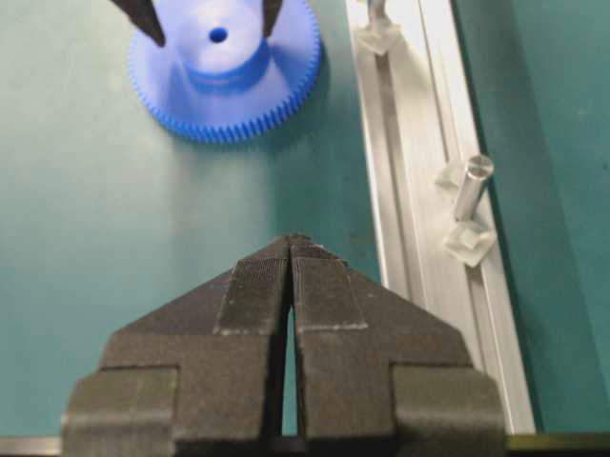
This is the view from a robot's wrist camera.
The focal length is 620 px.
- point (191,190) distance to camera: 0.37 m
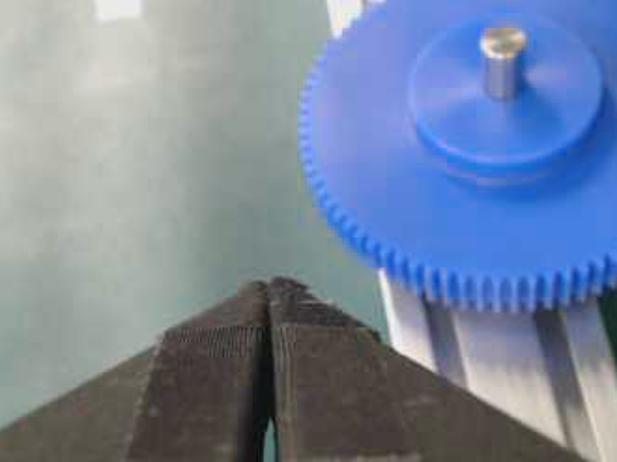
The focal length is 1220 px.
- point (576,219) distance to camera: 0.33 m
